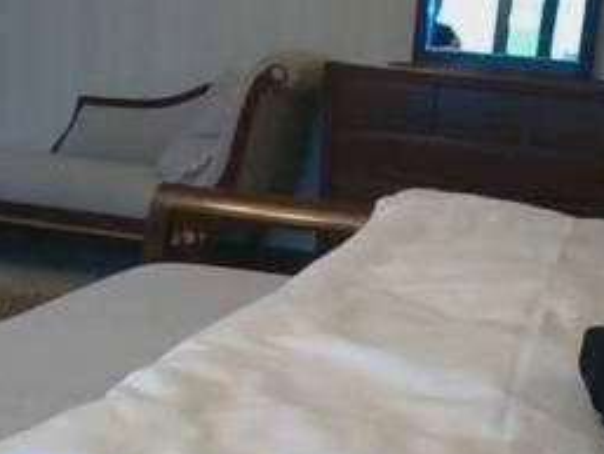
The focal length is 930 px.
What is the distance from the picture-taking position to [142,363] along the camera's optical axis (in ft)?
4.017

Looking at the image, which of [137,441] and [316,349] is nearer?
[137,441]

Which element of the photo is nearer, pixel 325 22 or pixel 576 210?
pixel 576 210

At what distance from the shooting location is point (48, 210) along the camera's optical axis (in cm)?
346.1

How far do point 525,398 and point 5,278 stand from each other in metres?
3.060

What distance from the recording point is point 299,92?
325.2 cm

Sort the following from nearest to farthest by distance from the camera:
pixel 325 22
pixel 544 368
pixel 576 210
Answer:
pixel 544 368
pixel 576 210
pixel 325 22

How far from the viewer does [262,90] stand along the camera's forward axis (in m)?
3.158

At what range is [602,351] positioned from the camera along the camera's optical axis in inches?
24.64

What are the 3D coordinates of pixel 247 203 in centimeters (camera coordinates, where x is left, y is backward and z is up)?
(10.7, -195.2, 4.6)

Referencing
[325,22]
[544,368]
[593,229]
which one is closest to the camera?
[544,368]

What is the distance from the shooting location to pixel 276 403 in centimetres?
62.4

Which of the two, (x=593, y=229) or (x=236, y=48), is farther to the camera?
(x=236, y=48)

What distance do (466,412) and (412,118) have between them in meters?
2.720

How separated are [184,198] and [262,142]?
1.366 metres

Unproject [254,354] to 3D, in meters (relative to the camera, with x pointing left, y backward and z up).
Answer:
(0.036, -0.737, -0.101)

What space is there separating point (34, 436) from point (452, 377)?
29.1cm

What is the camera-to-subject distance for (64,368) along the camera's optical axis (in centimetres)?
119.4

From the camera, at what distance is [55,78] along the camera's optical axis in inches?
164.22

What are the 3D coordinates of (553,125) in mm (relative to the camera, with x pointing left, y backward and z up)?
(-862, -3130, 346)

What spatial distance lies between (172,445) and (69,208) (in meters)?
2.981

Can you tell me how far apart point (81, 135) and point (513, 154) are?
186.4 cm

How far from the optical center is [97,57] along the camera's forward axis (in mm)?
4104
